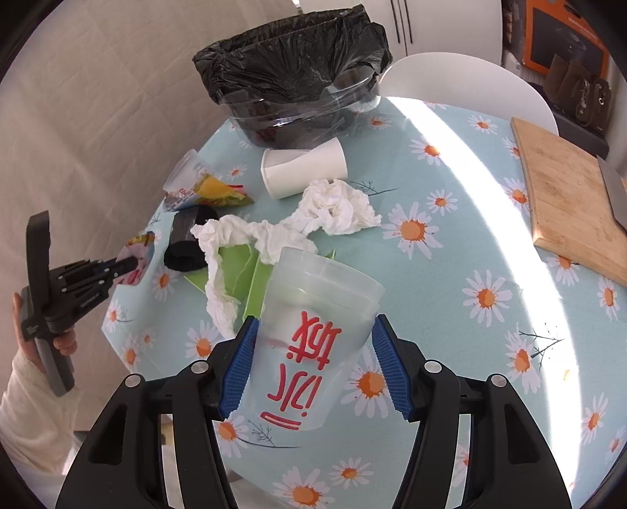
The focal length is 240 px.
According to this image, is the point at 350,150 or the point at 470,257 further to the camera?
the point at 350,150

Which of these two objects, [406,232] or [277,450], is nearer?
[277,450]

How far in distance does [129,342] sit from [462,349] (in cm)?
43.3

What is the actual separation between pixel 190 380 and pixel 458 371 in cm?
20.2

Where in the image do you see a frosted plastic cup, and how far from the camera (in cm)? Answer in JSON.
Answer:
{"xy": [309, 352], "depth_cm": 9.7}

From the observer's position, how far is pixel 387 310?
20.8 centimetres

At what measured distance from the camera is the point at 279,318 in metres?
0.102

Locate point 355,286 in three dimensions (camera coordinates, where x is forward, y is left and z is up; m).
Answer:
(0.099, -0.018, -0.011)

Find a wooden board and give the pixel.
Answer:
(568, 195)

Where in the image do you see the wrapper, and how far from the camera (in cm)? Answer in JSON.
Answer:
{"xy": [143, 250], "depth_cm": 25.0}

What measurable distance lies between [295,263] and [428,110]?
383 millimetres

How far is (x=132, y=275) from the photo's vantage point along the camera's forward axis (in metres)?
0.237

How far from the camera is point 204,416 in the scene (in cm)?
5.1

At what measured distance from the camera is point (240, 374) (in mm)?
84

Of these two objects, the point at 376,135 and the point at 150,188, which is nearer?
the point at 376,135

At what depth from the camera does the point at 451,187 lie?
24.1cm

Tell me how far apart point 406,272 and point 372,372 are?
0.320 ft

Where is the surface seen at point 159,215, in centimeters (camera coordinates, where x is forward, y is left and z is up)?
(38.2, 28.8, 8.6)

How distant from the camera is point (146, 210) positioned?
54.8 cm

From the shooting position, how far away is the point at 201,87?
55.4cm
